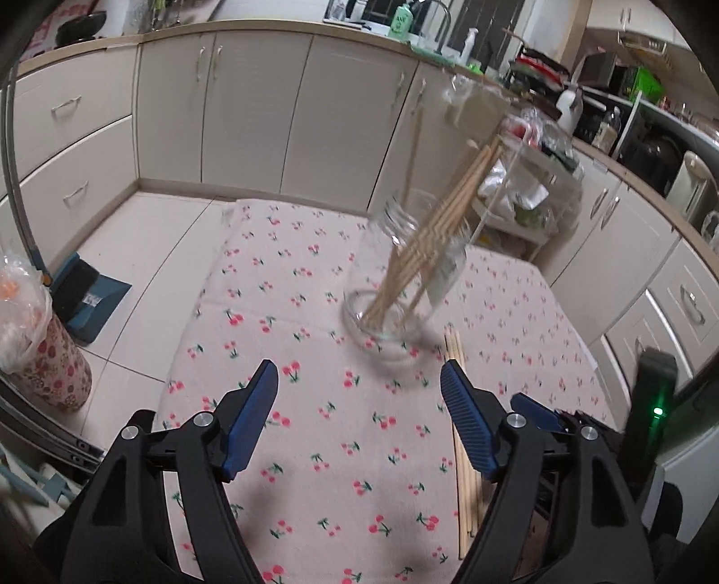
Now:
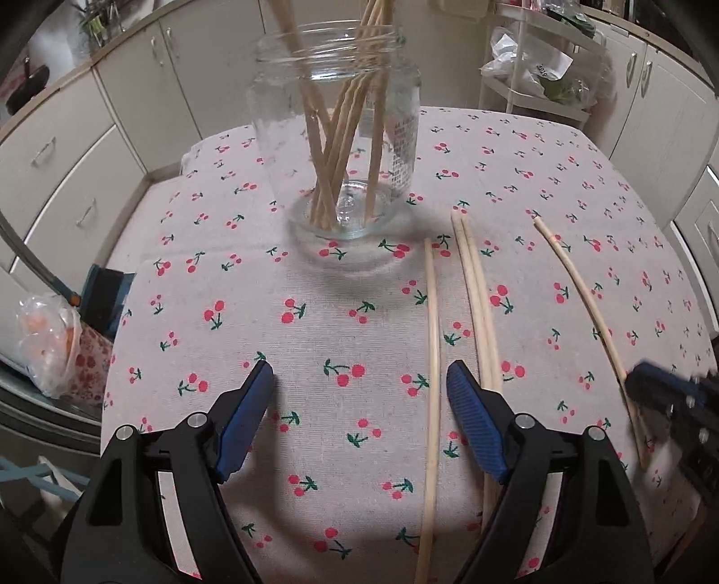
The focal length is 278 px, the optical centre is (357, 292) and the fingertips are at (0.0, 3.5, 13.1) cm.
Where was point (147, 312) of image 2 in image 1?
[221, 354]
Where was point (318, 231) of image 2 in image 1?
[364, 328]
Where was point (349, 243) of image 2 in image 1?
[383, 341]
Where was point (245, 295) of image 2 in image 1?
[315, 363]
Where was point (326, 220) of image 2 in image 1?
[372, 323]
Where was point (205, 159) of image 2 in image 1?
[258, 225]
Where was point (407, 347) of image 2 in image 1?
[419, 412]
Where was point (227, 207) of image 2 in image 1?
[288, 284]
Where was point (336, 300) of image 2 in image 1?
[378, 377]
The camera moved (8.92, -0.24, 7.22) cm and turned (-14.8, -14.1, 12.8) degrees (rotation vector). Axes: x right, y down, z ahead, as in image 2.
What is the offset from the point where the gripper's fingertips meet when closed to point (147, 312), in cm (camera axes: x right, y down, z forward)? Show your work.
In image 1: (221, 354)
Lens distortion: too large to triangulate
Depth ≈ 14.1 cm
Right of the camera ≈ -13.6 cm
Down from the camera ≈ 1.3 cm
From the fingertips = (right, down, depth) - fingertips = (-13.6, 1.3, 14.1) - (0.0, 3.5, 13.1) = (-13.6, -2.2, 1.0) cm
Would the fingertips close on that exact spot? no
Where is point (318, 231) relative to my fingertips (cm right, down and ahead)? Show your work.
In image 1: (364, 328)
Lens distortion: small
Without the rotation = (364, 328) rotated by (14.8, 14.1, -12.8) degrees = (434, 246)
Parallax in x = 434 - 318 = 116 px
Pixels from centre = 434 - 357 = 77 px
Depth = (focal length * move right - pixels from centre * move ahead) / parallax = (278 * 8.92 - 77 * 7.22) / 116 = (2479.76 - 555.94) / 116 = 1923.82 / 116 = 16.6 cm
Right of the camera ≈ -2.4 cm
Down from the camera ≈ -3.8 cm
From the fingertips = (right, down, depth) - fingertips = (-2.4, -3.8, 16.6) - (0.0, 3.5, 13.1) = (-2.4, -7.3, 3.5) cm
Would the fingertips close on that exact spot? no
